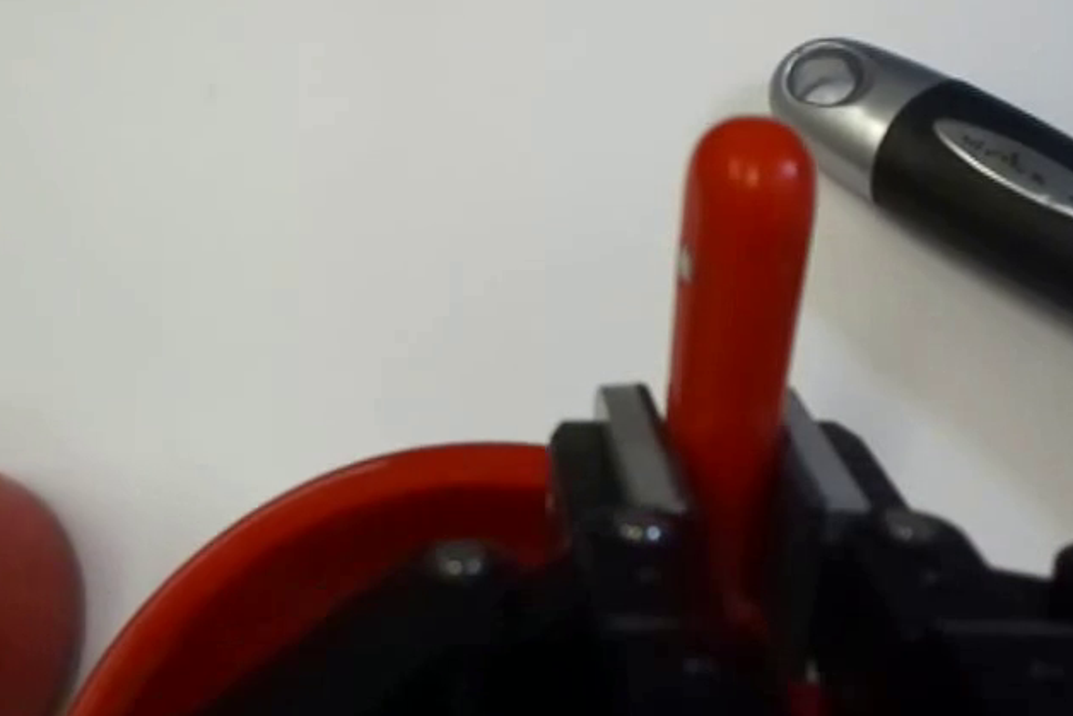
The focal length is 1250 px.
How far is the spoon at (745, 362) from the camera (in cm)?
14.0
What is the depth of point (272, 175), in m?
0.320
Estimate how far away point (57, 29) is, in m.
0.362
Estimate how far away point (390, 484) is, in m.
0.224
